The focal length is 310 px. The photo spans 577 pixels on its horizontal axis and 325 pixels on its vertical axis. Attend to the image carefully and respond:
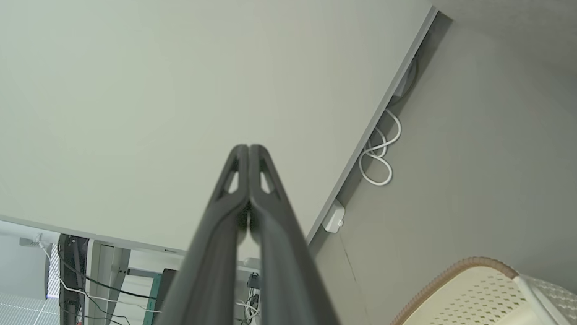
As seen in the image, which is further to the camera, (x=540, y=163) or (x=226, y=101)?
(x=226, y=101)

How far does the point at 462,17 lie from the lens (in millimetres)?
329

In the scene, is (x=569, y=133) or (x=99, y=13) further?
(x=99, y=13)

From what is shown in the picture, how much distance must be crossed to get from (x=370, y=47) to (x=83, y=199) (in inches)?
33.99

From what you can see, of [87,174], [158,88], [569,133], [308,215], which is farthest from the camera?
[308,215]

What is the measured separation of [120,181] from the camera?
2.593 ft

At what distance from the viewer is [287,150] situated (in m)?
0.827

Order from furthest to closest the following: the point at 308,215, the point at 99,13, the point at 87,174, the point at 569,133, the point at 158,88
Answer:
the point at 308,215 > the point at 87,174 > the point at 158,88 > the point at 99,13 > the point at 569,133

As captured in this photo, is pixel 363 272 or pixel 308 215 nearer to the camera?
pixel 363 272

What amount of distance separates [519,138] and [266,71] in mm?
493

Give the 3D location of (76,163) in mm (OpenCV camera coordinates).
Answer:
(-562, 6, 739)

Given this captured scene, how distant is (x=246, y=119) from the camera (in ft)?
2.475

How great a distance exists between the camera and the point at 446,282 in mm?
443

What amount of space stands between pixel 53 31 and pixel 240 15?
39.9 centimetres

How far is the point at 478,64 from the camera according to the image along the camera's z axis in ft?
2.091

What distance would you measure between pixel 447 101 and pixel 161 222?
2.710 feet

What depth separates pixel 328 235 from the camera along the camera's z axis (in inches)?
41.66

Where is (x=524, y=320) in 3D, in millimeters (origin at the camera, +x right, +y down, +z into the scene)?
(330, 222, 463)

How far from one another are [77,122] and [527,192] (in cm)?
91.6

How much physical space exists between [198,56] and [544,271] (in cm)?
70.6

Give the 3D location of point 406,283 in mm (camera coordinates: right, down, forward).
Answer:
(252, 262, 709)

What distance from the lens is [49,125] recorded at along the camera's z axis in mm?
669

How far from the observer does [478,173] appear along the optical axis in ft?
1.961
